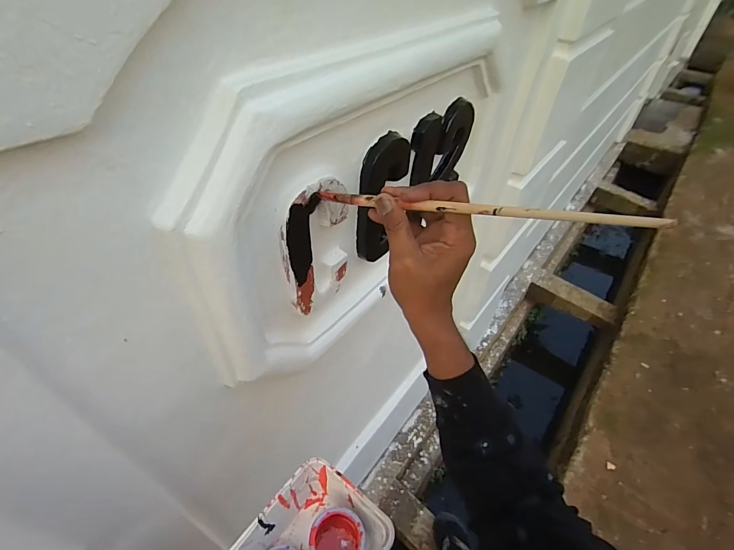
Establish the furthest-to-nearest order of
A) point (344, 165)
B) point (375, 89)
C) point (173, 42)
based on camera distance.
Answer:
point (344, 165) > point (375, 89) > point (173, 42)

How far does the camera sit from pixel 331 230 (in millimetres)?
495

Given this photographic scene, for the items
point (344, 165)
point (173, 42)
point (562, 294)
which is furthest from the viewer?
point (562, 294)

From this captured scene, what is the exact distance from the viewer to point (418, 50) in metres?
0.420

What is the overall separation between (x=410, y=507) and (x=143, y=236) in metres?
1.291

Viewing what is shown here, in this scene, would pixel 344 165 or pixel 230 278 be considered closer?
pixel 230 278

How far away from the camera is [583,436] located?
51.05 inches

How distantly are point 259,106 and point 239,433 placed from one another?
1.488ft

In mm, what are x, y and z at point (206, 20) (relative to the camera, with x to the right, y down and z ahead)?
(-111, -176, 257)

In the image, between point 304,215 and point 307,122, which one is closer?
point 307,122

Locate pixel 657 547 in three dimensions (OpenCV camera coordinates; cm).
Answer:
(83.3, 78.2, 106.7)

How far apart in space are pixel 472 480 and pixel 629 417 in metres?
1.414

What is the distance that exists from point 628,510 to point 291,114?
147.0 cm

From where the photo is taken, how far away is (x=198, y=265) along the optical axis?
31.3cm

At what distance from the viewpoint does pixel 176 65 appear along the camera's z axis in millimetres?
255

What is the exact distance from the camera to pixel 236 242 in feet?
1.074

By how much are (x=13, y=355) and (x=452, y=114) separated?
0.568 metres

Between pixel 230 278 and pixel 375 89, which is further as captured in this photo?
pixel 375 89

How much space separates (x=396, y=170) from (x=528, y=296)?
1.779 metres

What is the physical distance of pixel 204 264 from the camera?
31.5 cm

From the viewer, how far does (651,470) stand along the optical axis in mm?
1212

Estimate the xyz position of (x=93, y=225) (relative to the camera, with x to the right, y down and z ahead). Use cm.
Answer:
(-19.0, -3.4, 25.8)

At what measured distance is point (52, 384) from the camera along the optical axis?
0.276 m
